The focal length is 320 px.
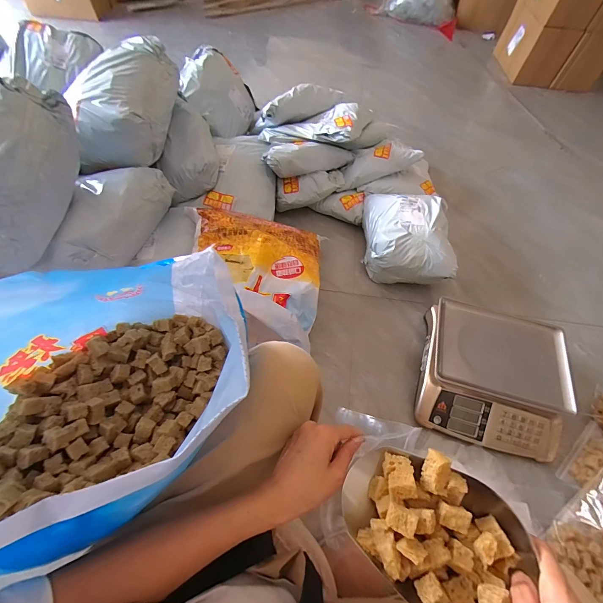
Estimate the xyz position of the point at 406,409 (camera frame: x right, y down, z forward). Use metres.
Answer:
(0.269, 0.276, 0.812)

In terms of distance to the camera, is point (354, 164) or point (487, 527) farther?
point (354, 164)

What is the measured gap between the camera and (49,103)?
584 millimetres

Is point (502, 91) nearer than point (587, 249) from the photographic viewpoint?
No

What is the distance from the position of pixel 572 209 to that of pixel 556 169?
22.7cm

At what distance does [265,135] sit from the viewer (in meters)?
1.05

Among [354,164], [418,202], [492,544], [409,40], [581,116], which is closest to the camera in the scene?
[492,544]

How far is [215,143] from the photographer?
105.8cm

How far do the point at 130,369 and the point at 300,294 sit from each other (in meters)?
0.40

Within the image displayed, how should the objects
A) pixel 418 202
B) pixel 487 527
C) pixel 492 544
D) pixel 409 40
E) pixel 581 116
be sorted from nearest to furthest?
pixel 492 544, pixel 487 527, pixel 418 202, pixel 581 116, pixel 409 40

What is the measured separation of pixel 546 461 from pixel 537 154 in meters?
1.28

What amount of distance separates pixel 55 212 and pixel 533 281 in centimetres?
133.6

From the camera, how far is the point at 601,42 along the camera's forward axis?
1.48 meters

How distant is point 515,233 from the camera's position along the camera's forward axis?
1162 millimetres

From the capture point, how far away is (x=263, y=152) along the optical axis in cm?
101.9

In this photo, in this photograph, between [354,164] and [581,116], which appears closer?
[354,164]

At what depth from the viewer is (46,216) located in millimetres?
607

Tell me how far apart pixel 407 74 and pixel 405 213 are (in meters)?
1.73

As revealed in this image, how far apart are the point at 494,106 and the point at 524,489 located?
1.89 meters

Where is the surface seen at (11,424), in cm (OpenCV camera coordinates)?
(-33.3, 14.1, 36.3)

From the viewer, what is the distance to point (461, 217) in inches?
48.53

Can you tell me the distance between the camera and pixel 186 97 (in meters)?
1.03

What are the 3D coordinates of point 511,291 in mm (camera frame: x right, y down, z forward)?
(697, -32, 1051)
